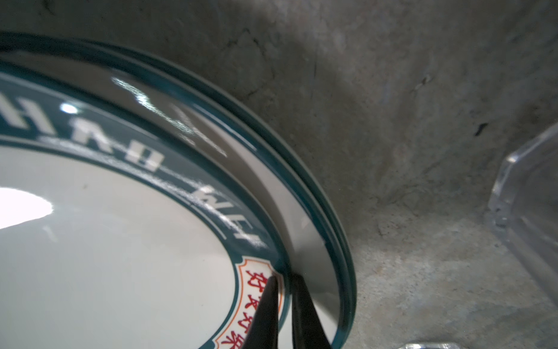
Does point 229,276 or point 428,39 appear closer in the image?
point 428,39

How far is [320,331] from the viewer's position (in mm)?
64

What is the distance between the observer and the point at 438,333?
0.385ft

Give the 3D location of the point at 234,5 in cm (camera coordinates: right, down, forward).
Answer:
(-1.5, -5.4, 6.8)

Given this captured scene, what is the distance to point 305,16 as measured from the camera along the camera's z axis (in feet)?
0.22

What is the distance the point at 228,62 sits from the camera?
0.08 m

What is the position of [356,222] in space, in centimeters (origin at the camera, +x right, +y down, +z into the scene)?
(3.7, 2.1, 9.6)

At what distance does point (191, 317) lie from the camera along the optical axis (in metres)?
0.12

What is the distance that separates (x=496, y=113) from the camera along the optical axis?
0.07 m

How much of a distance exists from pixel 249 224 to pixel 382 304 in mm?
93

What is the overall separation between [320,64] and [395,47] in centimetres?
2.4

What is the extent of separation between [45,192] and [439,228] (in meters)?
0.16

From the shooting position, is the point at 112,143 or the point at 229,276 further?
the point at 229,276

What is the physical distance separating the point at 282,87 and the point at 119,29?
0.07 metres

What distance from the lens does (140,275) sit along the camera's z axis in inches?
3.99

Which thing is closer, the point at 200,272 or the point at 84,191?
the point at 84,191

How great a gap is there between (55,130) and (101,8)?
0.155 feet

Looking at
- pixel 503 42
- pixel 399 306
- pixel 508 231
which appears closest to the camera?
pixel 503 42

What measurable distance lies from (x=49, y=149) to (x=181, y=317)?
9.7cm

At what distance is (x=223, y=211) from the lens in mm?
83

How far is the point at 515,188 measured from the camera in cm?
7.5

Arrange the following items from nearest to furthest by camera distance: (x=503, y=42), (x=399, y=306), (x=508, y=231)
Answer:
(x=503, y=42), (x=508, y=231), (x=399, y=306)

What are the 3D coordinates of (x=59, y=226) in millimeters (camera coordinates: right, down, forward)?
(-90, 20, 85)
